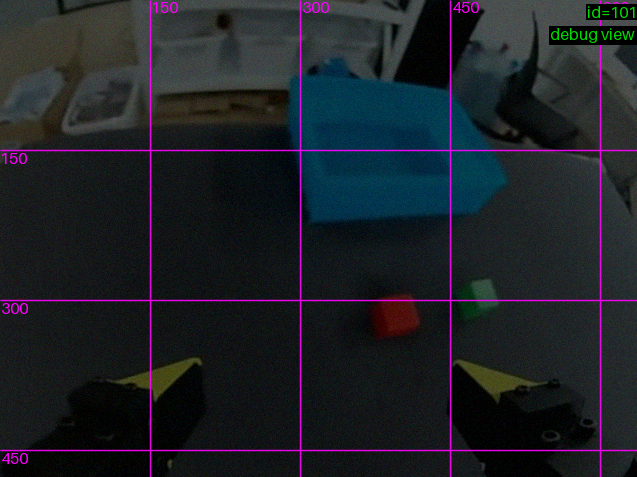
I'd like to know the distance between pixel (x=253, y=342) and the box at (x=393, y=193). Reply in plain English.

About 7.6 inches apart.

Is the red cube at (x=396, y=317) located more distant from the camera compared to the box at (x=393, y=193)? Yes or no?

no

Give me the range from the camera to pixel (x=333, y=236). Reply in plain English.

Looks like 13.6 inches.

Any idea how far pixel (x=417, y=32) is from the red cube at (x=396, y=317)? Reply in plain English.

I get 63.1 inches.

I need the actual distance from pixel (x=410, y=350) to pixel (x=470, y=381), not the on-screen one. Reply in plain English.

Looks like 8.7 inches.

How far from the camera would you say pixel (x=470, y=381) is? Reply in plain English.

Pixel (x=470, y=381) sits about 3.4 inches away.

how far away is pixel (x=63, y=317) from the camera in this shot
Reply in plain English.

9.5 inches.

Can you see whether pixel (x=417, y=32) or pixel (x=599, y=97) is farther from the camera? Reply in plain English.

Pixel (x=599, y=97), it's more distant.

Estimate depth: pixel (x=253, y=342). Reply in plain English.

Approximately 10.8 inches.

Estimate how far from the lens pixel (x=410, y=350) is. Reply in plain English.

Estimated at 11.6 inches.

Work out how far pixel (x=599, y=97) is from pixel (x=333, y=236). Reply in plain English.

Somewhere around 123.9 inches.

